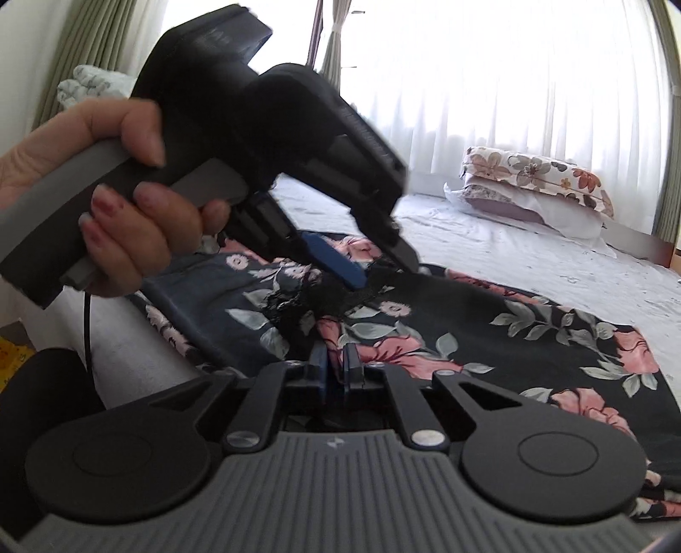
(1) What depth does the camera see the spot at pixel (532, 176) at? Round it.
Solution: About 1.08 meters.
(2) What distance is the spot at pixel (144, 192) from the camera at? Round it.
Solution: About 0.10 meters.
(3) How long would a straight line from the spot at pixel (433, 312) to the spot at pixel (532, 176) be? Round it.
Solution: About 1.18 meters.
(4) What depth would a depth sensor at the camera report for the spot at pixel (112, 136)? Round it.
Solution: About 0.10 meters.
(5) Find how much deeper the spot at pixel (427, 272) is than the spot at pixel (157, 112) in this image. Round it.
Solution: About 0.20 meters.
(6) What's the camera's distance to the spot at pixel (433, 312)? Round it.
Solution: About 0.25 meters.
